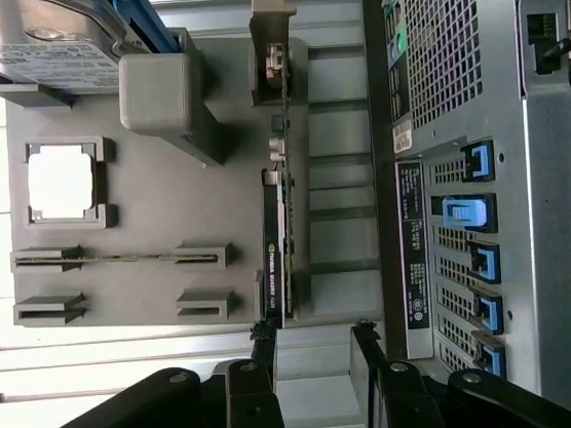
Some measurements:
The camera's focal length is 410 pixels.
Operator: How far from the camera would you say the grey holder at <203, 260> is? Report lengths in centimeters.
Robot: 27.4cm.
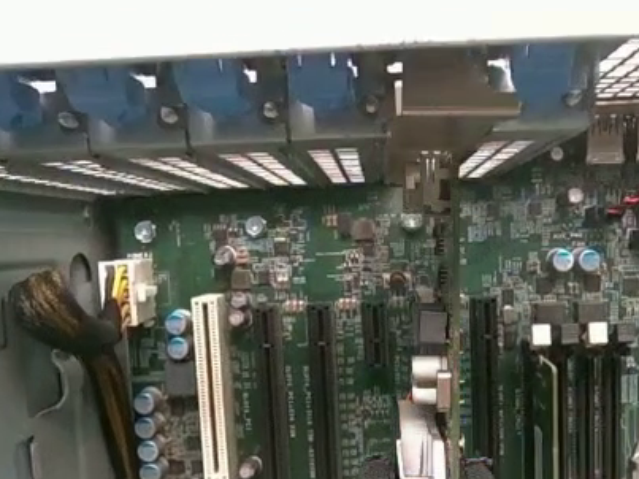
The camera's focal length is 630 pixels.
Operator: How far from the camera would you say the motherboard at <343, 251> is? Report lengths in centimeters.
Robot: 23.8cm.
